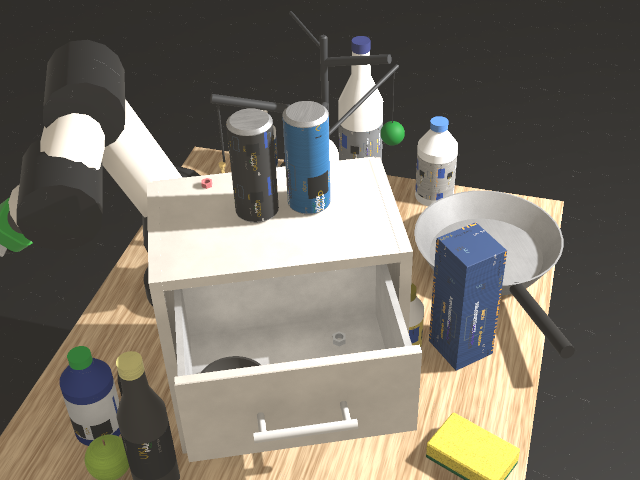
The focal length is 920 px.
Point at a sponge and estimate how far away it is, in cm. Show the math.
Location: (471, 451)
Endpoints: (435, 433), (509, 473)
Size in pixels = √((509 - 435)² + (473 - 433)²) = 84 px
True size ≈ 10.7 cm
Distance = focal length × true size / size in pixels = 920 × 10.7 / 84 = 117.2 cm
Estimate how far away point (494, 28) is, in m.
3.57
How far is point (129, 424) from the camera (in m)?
1.10
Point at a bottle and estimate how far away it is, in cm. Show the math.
Location: (436, 163)
Endpoints: (434, 201), (439, 116)
Size in pixels = √((439 - 434)² + (201 - 116)²) = 85 px
True size ≈ 15.3 cm
Distance = focal length × true size / size in pixels = 920 × 15.3 / 85 = 165.6 cm
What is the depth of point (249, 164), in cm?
105.6
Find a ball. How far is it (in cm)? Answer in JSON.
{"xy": [392, 133], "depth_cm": 149.2}
